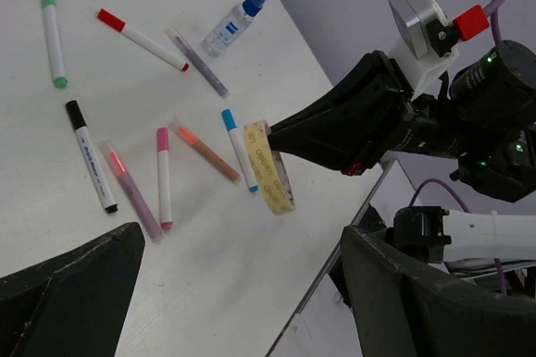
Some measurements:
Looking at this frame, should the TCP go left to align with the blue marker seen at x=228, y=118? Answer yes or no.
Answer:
yes
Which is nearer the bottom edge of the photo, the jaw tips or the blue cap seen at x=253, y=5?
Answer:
The jaw tips are closer to the bottom edge than the blue cap seen at x=253, y=5.
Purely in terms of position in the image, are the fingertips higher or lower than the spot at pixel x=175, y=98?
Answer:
The fingertips are lower in the image.
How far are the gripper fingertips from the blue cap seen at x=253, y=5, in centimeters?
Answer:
The fingertips are 40 cm from the blue cap seen at x=253, y=5.
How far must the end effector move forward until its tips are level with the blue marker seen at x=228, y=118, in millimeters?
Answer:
Looks like 322 mm.
